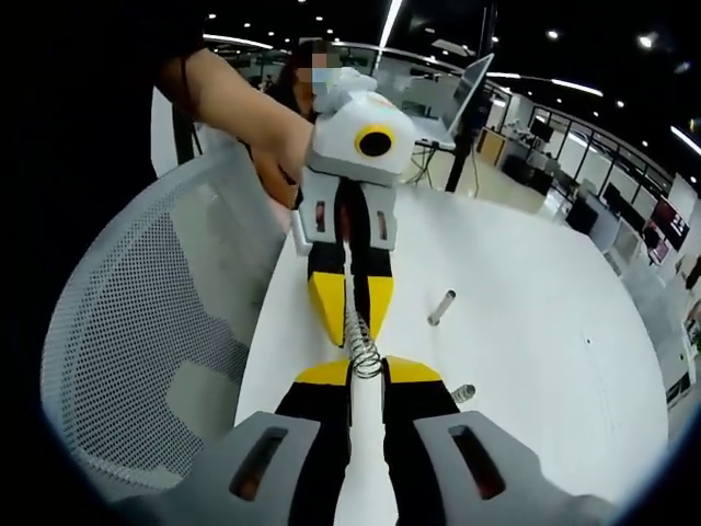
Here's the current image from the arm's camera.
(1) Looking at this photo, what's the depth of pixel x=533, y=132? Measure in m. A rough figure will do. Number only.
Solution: 2.97
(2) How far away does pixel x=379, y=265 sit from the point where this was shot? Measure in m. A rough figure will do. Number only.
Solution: 0.17
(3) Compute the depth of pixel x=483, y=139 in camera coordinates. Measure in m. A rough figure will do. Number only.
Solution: 3.99
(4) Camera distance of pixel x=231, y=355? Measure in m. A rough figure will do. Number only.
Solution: 0.22
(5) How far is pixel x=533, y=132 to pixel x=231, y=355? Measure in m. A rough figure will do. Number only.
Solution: 5.09
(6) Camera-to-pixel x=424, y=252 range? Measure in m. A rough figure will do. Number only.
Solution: 0.40
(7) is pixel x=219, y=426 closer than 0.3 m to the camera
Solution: yep
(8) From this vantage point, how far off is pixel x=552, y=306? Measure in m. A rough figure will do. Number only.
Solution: 0.34
